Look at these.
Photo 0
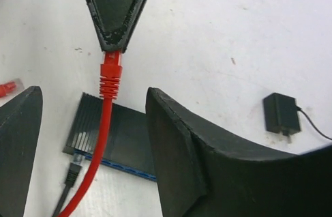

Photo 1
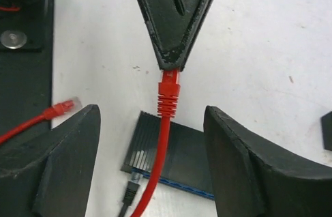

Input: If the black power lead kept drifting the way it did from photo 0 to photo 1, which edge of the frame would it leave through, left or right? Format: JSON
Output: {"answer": "right"}
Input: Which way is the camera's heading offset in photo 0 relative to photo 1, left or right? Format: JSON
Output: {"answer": "right"}
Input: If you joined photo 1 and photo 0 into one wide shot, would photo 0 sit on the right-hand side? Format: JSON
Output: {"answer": "yes"}
